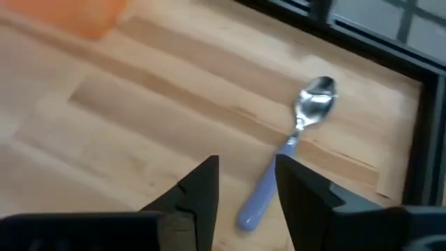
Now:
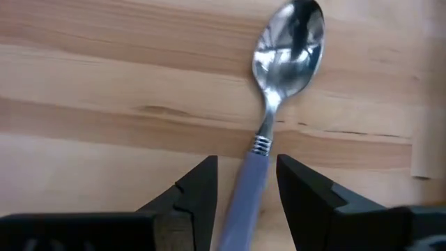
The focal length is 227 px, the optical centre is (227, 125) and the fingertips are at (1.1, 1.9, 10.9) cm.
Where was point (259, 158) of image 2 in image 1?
[290, 148]
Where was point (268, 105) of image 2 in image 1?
[299, 124]
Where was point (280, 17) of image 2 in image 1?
[314, 81]
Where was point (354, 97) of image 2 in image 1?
[349, 135]
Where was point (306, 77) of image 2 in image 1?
[324, 112]
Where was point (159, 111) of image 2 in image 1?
[242, 111]
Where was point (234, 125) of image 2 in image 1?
[278, 130]
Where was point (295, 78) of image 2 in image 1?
[317, 111]
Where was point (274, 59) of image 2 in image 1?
[308, 99]
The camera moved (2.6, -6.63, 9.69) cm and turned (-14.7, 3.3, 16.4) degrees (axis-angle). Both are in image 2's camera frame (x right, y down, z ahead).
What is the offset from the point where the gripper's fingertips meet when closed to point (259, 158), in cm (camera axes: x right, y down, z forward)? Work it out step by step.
In image 1: (290, 148)
Lens distortion: small
With the camera's turn undone = (290, 148) rotated by (14.7, -3.3, -16.4) degrees = (273, 73)
Disparity in y = 73 − 158 = -85 px
Pixels from centre = 73 − 125 = -52 px
Depth = (focal length × move down − pixels from centre × move ahead) ÷ disparity = (227 × (-6.63) − (-52) × 9.69) ÷ (-85) = (-1505.01 − (-503.88)) ÷ (-85) = -1001.13 ÷ (-85) = 11.8 cm
Right of the camera = (x − centre x) × depth ÷ focal length = (259 − 227) × 11.8 ÷ 227 = 1.7 cm
Down from the camera = (y − centre y) × depth ÷ focal length = (158 − 125) × 11.8 ÷ 227 = 1.7 cm
Offset = (right, down, depth) − fingertips = (1.7, 1.7, 11.8) − (1.1, 1.9, 10.9) = (0.6, -0.2, 0.9) cm
Would closing now pinch that exact spot? maybe
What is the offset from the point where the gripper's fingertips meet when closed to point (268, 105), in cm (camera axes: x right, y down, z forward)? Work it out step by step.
In image 1: (299, 124)
Lens distortion: small
With the camera's turn undone = (299, 124) rotated by (14.7, -3.3, -16.4) degrees = (276, 46)
Disparity in y = 46 − 105 = -59 px
Pixels from centre = 46 − 125 = -79 px
Depth = (focal length × move down − pixels from centre × move ahead) ÷ disparity = (227 × (-6.63) − (-79) × 9.69) ÷ (-59) = (-1505.01 − (-765.51)) ÷ (-59) = -739.5 ÷ (-59) = 12.5 cm
Right of the camera = (x − centre x) × depth ÷ focal length = (268 − 227) × 12.5 ÷ 227 = 2.3 cm
Down from the camera = (y − centre y) × depth ÷ focal length = (105 − 125) × 12.5 ÷ 227 = -1.1 cm
Offset = (right, down, depth) − fingertips = (2.3, -1.1, 12.5) − (1.1, 1.9, 10.9) = (1.2, -3.0, 1.6) cm
Would closing now pinch that exact spot? no
